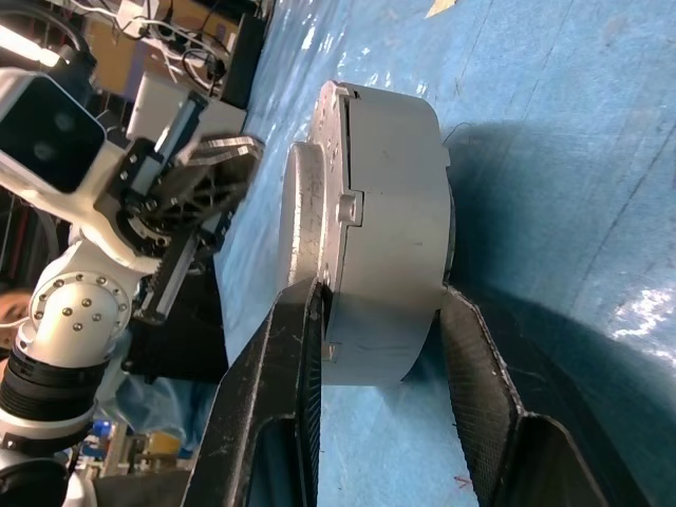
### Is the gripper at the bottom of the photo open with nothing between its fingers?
No, there is a grey metal object between its fingers.

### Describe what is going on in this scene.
A gripper with two black fingers is positioned around a rounded grey metal part. Another robot arm, white with black sections, is on the left, with cables and other equipment in the cluttered background.

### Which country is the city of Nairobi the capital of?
Nairobi is the capital of Kenya.

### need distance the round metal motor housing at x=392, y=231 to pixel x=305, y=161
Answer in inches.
around 1.3 in

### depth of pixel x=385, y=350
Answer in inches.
around 3.8 in

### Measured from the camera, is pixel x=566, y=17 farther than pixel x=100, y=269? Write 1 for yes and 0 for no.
0

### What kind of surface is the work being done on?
It is a blue surface that looks shiny and wrinkled in places, as if covered with plastic sheeting.

